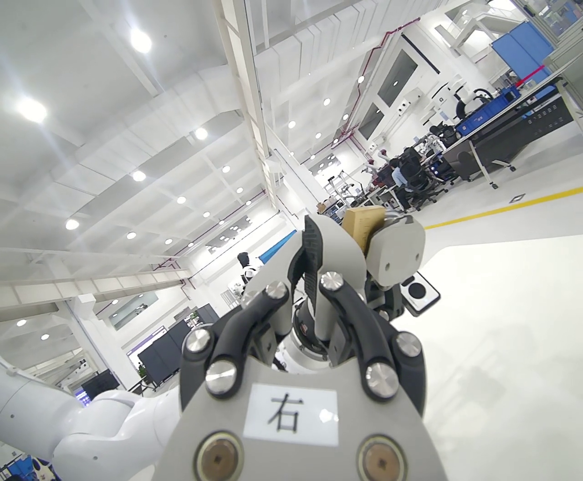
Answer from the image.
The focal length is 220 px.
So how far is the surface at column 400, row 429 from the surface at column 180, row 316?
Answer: ~7.47 meters
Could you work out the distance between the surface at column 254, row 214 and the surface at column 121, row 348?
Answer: ~5.16 meters
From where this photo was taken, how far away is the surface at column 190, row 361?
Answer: ~0.07 meters
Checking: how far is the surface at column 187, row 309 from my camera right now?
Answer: ~6.39 meters
